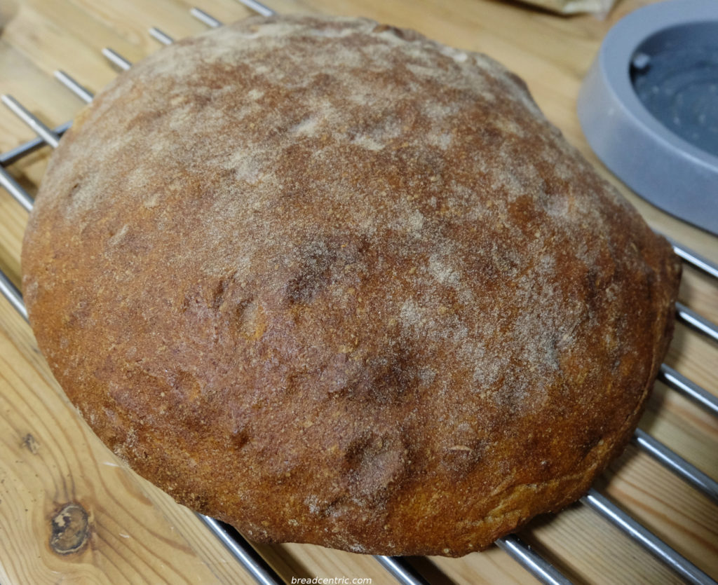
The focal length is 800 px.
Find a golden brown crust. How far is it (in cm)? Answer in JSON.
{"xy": [344, 288], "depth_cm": 29.1}
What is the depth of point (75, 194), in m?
0.33
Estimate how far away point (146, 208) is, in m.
0.31
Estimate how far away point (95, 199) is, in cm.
32.4
